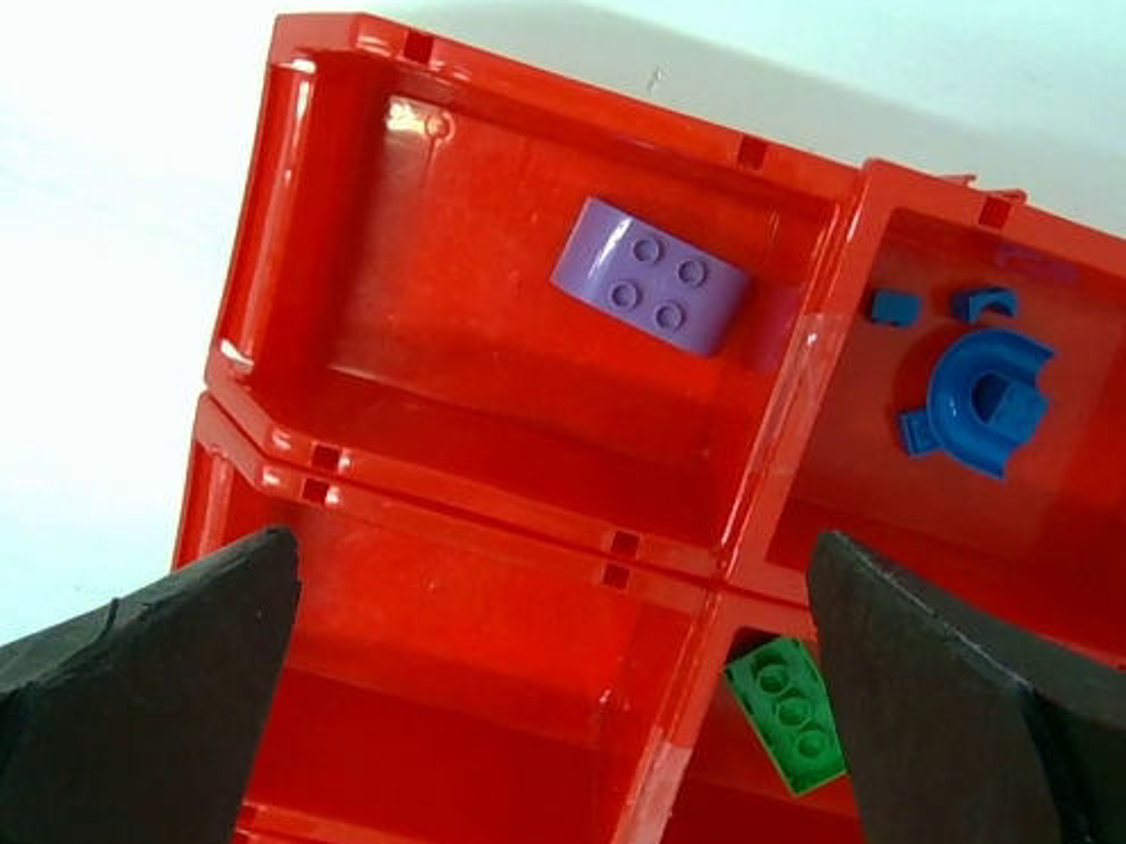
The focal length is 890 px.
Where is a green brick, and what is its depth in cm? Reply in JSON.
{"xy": [793, 715], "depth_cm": 33.3}
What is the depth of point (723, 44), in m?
0.293
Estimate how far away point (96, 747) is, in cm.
8.9
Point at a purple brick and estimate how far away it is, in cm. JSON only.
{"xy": [648, 277], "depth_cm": 29.2}
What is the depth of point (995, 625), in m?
0.100
